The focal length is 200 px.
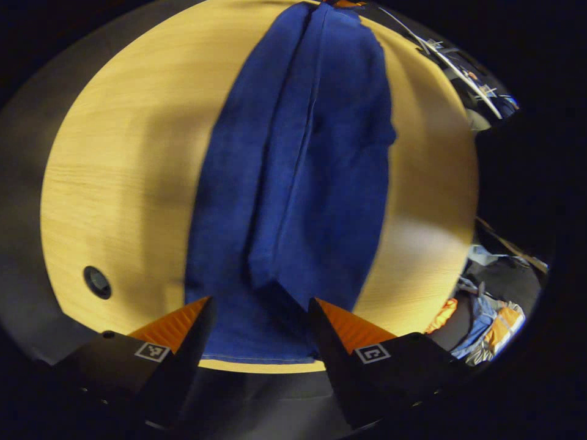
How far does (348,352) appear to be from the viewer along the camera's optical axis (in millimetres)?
74

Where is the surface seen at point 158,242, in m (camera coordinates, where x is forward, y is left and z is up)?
(0.160, 0.133, -0.025)

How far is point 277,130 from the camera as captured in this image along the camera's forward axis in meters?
0.17

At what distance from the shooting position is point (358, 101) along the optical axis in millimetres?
182

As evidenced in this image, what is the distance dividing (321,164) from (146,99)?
0.703ft

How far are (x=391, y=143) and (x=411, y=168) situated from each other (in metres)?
0.05

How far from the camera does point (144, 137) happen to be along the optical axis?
140 mm

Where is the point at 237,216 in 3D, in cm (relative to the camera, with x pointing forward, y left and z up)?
(17.1, 5.0, 0.4)

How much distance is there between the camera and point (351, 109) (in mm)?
182

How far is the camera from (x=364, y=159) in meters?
0.19

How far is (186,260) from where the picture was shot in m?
0.17

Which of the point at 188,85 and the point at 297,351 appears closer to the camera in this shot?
the point at 188,85

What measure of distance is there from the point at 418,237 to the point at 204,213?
0.869 ft

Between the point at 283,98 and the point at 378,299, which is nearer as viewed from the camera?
the point at 283,98

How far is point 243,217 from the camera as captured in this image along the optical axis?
0.565ft

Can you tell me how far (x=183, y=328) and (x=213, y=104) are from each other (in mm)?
218

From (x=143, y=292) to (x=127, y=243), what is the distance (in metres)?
0.07

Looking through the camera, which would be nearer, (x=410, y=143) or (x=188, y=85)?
(x=188, y=85)

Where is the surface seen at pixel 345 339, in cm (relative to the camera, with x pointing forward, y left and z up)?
(8.8, -3.2, -7.5)

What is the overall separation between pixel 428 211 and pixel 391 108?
16.3cm

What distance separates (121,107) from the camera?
0.403ft
